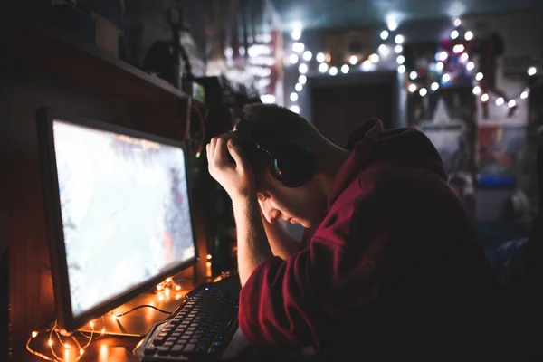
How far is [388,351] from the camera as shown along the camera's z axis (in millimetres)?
559

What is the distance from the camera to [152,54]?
135 cm

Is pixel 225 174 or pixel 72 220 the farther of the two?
pixel 225 174

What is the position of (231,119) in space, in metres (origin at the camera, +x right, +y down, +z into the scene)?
(-0.17, -0.26, 1.46)

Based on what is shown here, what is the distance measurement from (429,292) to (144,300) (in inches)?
29.4

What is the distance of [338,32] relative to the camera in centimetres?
371

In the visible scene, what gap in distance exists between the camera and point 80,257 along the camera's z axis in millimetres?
654

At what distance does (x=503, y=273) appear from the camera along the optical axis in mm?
1784

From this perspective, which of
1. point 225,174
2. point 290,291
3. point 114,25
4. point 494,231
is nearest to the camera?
point 290,291

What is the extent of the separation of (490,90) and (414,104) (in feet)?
2.28

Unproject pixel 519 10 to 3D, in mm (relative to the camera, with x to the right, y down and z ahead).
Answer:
(2395, -1645, 3418)

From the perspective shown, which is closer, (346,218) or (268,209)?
(346,218)

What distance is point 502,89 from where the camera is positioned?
3.40m

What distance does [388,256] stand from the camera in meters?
0.54

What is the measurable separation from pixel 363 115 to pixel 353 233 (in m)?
3.57

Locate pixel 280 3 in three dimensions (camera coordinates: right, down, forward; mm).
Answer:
(75, -1544, 3078)

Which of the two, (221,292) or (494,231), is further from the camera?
(494,231)

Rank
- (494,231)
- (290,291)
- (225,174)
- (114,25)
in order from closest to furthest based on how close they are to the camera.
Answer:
(290,291) < (225,174) < (114,25) < (494,231)

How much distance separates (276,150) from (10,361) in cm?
65

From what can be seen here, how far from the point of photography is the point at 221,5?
2740mm

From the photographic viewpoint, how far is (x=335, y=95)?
3.93 m

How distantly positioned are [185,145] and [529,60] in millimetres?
3676

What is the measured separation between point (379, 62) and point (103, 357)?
3641 millimetres
